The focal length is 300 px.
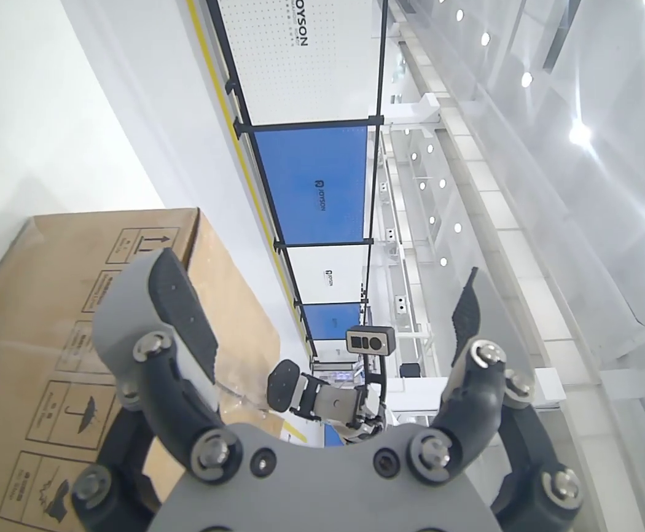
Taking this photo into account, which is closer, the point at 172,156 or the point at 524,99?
the point at 172,156

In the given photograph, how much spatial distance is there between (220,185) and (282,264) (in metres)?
1.837

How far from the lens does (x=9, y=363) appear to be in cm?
18.3

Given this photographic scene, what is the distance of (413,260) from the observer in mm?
8482

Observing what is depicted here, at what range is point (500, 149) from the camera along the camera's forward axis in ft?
22.302

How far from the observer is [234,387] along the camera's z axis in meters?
0.305

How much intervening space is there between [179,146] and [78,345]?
5.383 feet

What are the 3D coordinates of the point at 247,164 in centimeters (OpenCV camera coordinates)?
(-67.0, -90.9, 258.5)

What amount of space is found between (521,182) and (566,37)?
9.112 feet

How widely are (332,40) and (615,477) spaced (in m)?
7.166

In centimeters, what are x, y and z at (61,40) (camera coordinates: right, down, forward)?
(-26.3, -22.5, 26.6)

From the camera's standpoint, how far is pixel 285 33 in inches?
71.55

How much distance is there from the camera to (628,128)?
3.805 metres

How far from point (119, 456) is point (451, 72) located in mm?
10487

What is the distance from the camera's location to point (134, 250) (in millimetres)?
217

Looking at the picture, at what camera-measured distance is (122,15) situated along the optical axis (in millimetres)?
1095

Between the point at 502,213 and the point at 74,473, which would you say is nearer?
the point at 74,473

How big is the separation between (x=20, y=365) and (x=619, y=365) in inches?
283.91

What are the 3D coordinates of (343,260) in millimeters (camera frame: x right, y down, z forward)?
(264, -75, 3696)

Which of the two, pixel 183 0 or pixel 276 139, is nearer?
pixel 183 0

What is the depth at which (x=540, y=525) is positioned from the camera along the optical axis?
0.058 meters

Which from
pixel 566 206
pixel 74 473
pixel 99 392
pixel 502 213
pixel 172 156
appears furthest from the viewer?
pixel 502 213

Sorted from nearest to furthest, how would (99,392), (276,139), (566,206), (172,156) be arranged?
(99,392) < (172,156) < (276,139) < (566,206)
